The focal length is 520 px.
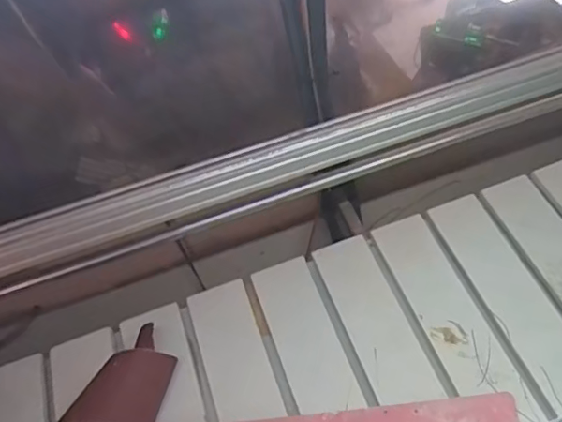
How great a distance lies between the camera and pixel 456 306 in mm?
733

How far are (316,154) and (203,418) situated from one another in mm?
386

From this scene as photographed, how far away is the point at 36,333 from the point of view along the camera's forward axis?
40.76 inches

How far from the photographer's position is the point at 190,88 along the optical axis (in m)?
1.173

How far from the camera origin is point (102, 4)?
3.838 ft

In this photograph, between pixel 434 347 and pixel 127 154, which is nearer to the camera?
pixel 434 347

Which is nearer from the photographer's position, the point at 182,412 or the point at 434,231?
the point at 182,412

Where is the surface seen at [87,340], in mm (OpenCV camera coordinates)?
(-282, 200, 827)

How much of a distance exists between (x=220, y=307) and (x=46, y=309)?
1.188ft

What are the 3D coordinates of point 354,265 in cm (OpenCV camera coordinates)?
(11.9, 8.9, 82.3)

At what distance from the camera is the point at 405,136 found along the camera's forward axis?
0.740 meters

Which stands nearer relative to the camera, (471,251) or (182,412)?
(182,412)

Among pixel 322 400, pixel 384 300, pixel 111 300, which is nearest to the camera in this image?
pixel 322 400

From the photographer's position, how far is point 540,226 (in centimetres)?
79.9

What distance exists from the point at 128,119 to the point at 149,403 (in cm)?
58.5

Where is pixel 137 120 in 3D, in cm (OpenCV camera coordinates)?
(-26.1, -16.0, 112.2)

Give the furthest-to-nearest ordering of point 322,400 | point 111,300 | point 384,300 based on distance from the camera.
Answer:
point 111,300 → point 384,300 → point 322,400

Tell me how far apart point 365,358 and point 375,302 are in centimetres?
9.5

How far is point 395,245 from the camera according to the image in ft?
2.751

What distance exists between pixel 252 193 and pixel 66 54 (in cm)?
59.2

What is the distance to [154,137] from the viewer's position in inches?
45.03

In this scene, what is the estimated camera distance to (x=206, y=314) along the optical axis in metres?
0.821

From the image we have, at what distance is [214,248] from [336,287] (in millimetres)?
306
